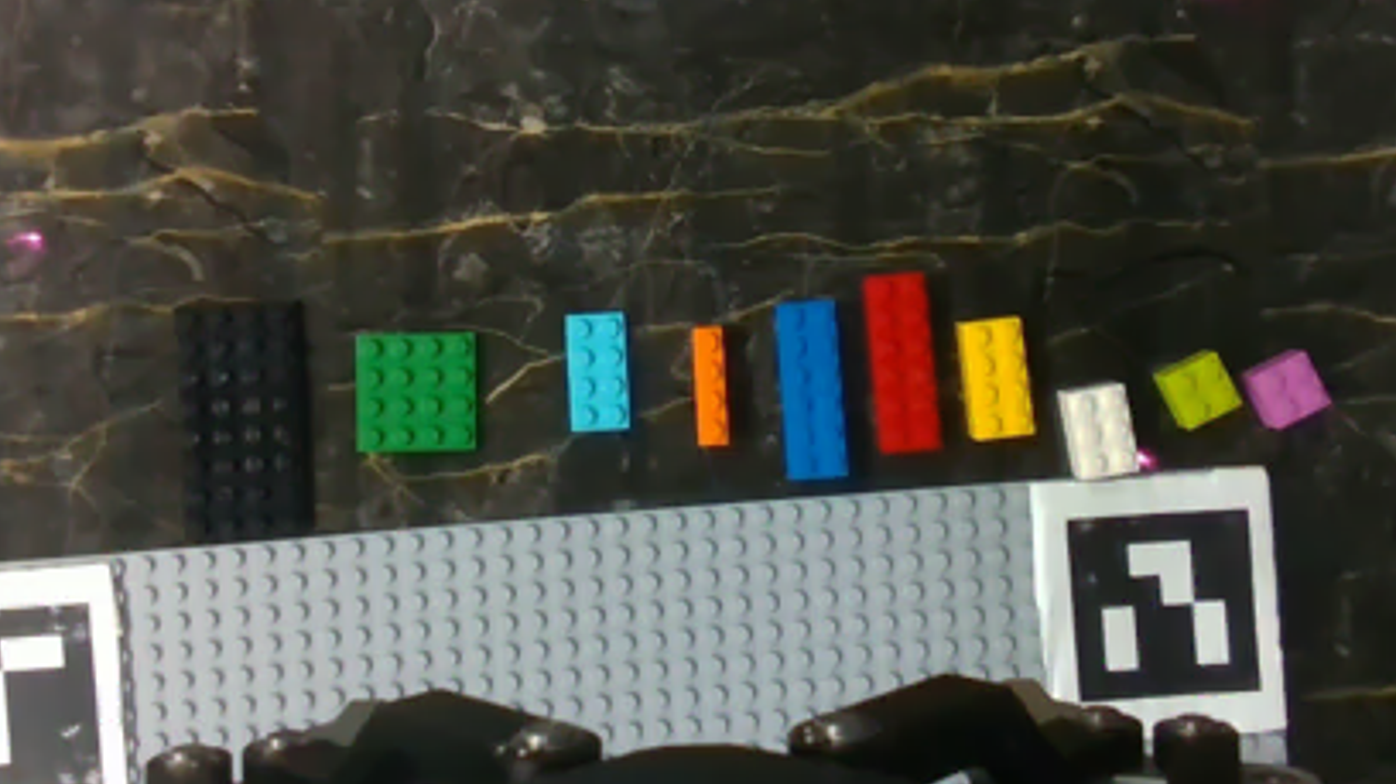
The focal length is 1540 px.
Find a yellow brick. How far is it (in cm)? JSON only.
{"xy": [990, 337], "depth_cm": 41.7}
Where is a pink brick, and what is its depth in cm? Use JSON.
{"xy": [1284, 388], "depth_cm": 41.9}
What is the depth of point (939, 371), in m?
0.42
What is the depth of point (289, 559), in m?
0.42
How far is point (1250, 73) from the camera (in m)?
0.43
